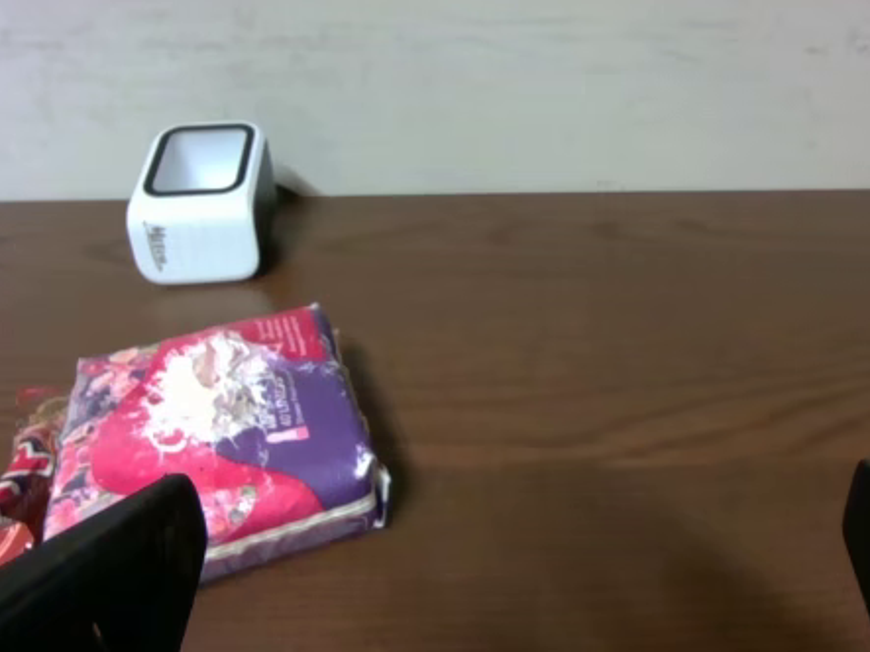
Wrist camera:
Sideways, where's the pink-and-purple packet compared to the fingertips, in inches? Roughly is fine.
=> About 5 inches left.
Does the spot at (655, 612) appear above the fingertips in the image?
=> No.
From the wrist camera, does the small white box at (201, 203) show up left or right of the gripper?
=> Going by the photo, left.
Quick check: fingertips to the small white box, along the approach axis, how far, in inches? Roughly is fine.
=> Still 14 inches.
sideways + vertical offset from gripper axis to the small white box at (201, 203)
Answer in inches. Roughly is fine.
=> It's 9 inches left and 2 inches down in the gripper's frame.
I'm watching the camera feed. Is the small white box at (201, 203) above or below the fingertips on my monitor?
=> The small white box at (201, 203) appears above the fingertips in the photo.
